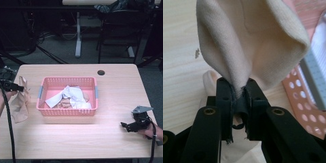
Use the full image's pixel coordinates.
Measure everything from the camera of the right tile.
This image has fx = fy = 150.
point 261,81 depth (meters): 0.13
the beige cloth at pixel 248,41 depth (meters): 0.10
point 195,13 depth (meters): 0.22
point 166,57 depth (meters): 0.20
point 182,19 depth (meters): 0.22
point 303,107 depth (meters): 0.20
